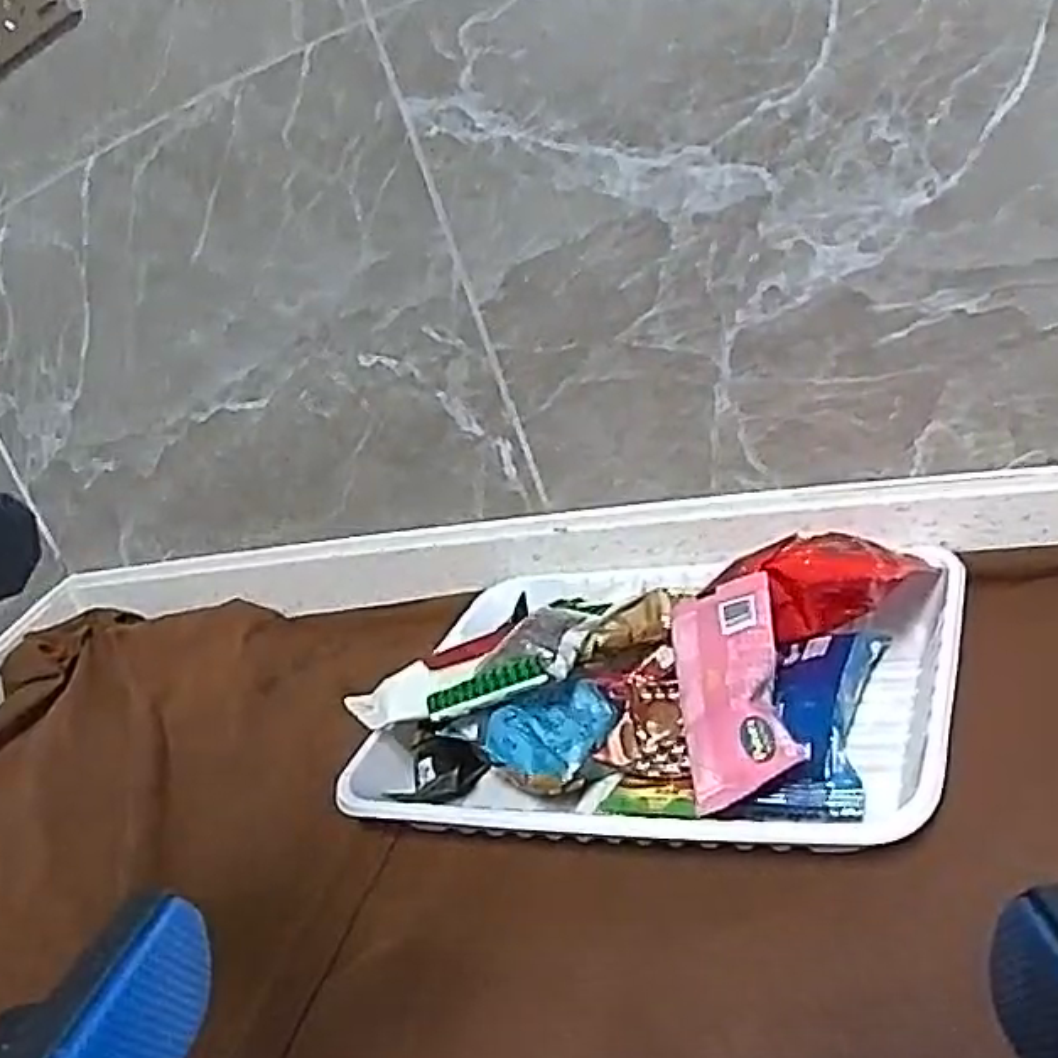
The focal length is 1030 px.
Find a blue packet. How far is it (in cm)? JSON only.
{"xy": [542, 733], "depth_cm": 44.2}
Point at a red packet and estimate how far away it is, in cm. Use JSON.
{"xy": [829, 574], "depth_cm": 45.4}
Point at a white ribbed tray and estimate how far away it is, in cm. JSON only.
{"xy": [920, 697], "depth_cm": 43.6}
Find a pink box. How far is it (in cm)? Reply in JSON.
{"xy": [729, 697], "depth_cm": 41.0}
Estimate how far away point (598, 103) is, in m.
0.454
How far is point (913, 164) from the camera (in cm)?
42.2
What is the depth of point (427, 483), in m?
0.614
